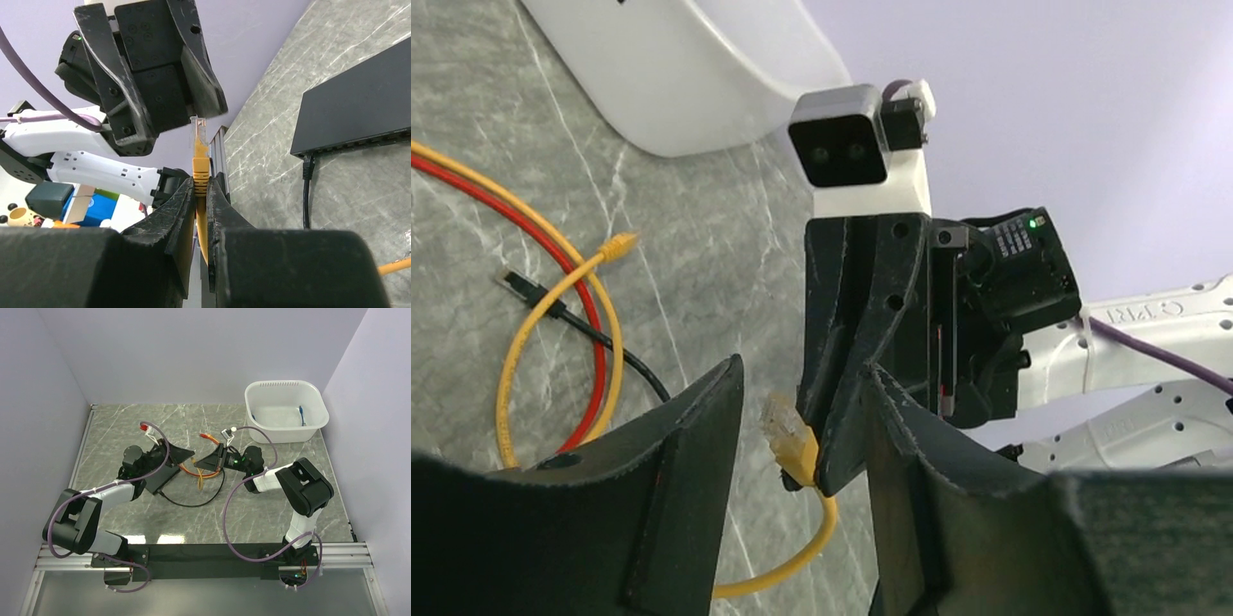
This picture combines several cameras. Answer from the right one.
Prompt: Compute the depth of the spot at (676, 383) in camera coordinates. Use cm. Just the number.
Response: 38.4

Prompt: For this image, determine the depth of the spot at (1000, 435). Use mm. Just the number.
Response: 829

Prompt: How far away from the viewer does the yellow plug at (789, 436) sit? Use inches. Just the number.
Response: 6.1

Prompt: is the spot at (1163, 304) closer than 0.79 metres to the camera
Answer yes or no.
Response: Yes

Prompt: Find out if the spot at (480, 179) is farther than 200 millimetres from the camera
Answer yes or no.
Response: Yes

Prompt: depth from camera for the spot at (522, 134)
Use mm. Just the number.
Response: 370

